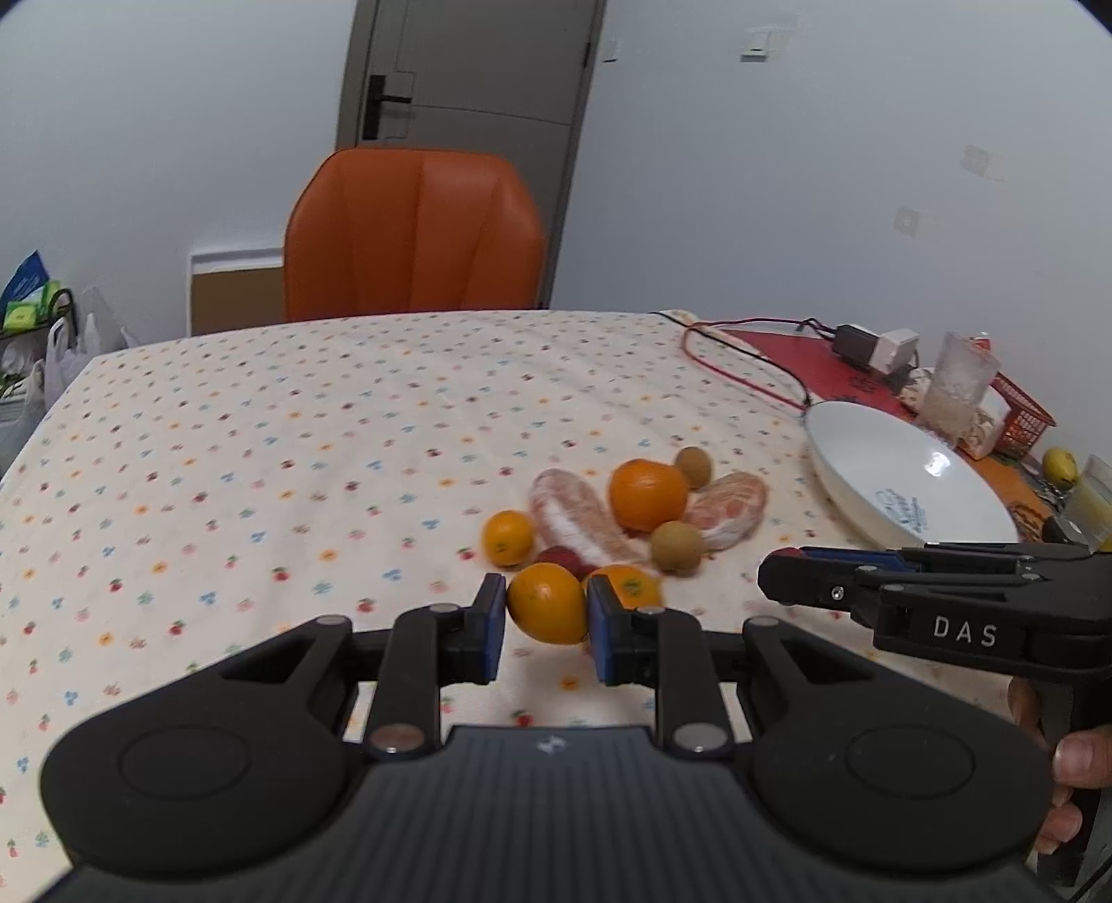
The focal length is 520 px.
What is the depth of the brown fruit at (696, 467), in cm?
33.4
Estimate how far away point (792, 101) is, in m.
0.888
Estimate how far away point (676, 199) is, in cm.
132.4
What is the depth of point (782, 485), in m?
0.344
